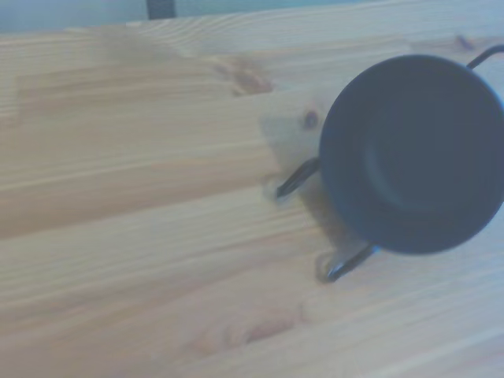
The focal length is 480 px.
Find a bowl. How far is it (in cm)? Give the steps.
Position in the image: (413, 153)
Edges: (375, 65), (425, 253)
Span in the image = sqrt((425 - 375)^2 + (253 - 65)^2) = 195 px
True span: about 12.7 cm
Distance = focal length * true span / span in the image = 480 * 12.7 / 195 = 31.3 cm
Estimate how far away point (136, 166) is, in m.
0.352
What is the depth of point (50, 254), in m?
0.314
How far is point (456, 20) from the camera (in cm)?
48.6
